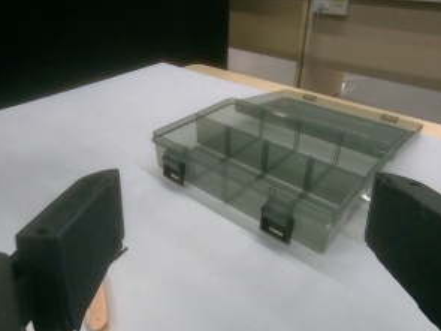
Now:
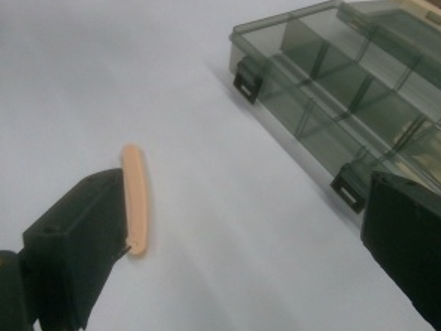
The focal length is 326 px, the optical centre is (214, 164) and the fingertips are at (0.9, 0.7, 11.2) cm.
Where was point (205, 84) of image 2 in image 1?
[140, 181]
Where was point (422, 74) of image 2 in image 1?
[307, 133]
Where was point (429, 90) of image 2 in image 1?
[317, 143]
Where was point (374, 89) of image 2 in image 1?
[275, 151]
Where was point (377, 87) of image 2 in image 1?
[278, 150]
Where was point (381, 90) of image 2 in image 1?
[285, 152]
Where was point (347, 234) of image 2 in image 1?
[284, 263]
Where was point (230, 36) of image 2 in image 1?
[153, 139]
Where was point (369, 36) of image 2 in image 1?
[261, 117]
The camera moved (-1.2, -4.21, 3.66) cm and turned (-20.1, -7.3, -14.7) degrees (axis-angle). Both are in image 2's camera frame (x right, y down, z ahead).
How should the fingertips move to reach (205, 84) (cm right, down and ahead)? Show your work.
Same point in image 1: (140, 181)
Lens distortion: small
Corrected for the turn = (140, 181) rotated by (20.1, 7.3, 14.7) degrees = (193, 51)
Parallax in y = 51 - 84 = -33 px
Pixels from centre = 51 - 164 = -113 px
Depth = (focal length * move down - pixels from centre * move ahead) / parallax = (326 * (-4.21) - (-113) * 3.66) / (-33) = (-1372.46 - (-413.58)) / (-33) = -958.88 / (-33) = 29.1 cm
Right of the camera = (x - centre x) * depth / focal length = (205 - 214) * 29.1 / 326 = -0.8 cm
Down from the camera = (y - centre y) * depth / focal length = (84 - 164) * 29.1 / 326 = -7.1 cm
Offset = (right, down, depth) - fingertips = (-0.8, -7.1, 29.1) - (0.9, 0.7, 11.2) = (-1.7, -7.8, 17.9) cm
Would closing now pinch that exact spot? no
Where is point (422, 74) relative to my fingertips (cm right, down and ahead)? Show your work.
Same point in image 1: (307, 133)
Lens distortion: small
Corrected for the turn = (307, 133) rotated by (20.1, 7.3, 14.7) degrees = (386, 40)
Parallax in x = 386 - 422 = -36 px
Pixels from centre = 386 - 214 = 172 px
Depth = (focal length * move right - pixels from centre * move ahead) / parallax = (326 * (-1.2) - 172 * 3.66) / (-36) = (-391.2 - 629.52) / (-36) = -1020.72 / (-36) = 28.4 cm
Right of the camera ~ 18.3 cm
Down from the camera ~ -7.9 cm
Offset = (right, down, depth) - fingertips = (18.3, -7.9, 28.4) - (0.9, 0.7, 11.2) = (17.4, -8.6, 17.2) cm
Would closing now pinch that exact spot? no
